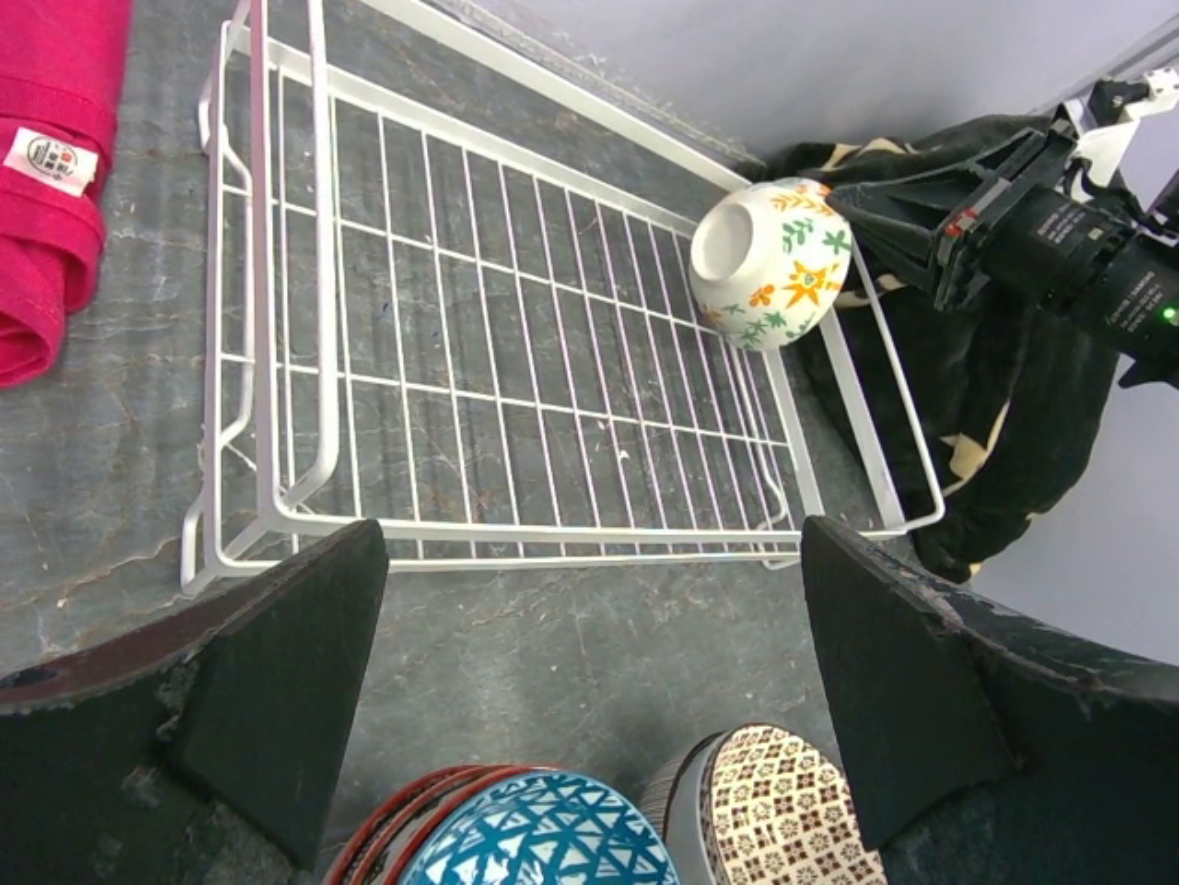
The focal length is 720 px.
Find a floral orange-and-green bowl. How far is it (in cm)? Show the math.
Location: (770, 262)
Edges: (698, 306), (841, 219)
Size in the image = √((841 - 698)² + (306 - 219)²) = 167 px
Actual size ≈ 11.0 cm
Depth = focal length · actual size / size in the image = 720 · 11.0 / 167 = 47.4 cm
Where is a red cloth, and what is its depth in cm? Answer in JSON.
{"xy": [48, 176], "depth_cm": 27.7}
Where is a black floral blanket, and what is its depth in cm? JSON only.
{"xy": [960, 406], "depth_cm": 60.9}
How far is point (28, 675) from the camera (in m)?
0.08
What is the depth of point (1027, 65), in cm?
72.5
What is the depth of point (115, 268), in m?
0.31
